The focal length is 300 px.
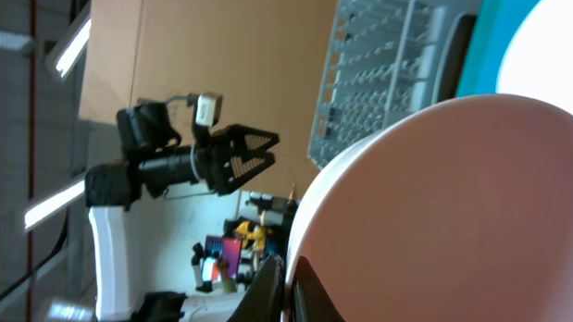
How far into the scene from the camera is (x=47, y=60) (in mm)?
2643

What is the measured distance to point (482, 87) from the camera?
399 mm

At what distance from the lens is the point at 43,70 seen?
8.996 ft

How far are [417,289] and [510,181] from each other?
0.059 metres

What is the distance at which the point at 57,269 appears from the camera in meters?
3.072

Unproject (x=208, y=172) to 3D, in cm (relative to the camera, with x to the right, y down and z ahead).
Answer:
(-10.5, 1.6, 40.6)

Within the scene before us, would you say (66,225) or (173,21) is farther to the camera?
(66,225)

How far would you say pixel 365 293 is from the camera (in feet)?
0.410

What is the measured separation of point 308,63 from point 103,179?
709 millimetres

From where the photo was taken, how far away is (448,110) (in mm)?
99

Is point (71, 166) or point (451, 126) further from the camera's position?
point (71, 166)

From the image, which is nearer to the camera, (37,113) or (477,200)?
(477,200)

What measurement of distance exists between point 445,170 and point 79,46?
10.507 feet

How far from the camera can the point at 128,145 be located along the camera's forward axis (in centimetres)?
43.0

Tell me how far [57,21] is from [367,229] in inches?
141.41

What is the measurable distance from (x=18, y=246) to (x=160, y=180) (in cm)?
357.9

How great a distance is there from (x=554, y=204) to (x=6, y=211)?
12.728 ft

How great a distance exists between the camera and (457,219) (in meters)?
0.126

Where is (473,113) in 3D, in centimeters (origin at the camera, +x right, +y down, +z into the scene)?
(6.3, -1.6, 10.1)

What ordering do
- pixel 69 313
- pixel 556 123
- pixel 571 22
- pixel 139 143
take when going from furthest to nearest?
pixel 69 313 > pixel 139 143 > pixel 571 22 > pixel 556 123

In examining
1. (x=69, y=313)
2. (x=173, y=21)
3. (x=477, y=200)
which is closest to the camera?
(x=477, y=200)

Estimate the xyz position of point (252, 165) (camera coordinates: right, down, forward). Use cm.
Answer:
(-4.7, 0.6, 41.1)

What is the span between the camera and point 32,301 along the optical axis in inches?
122.10
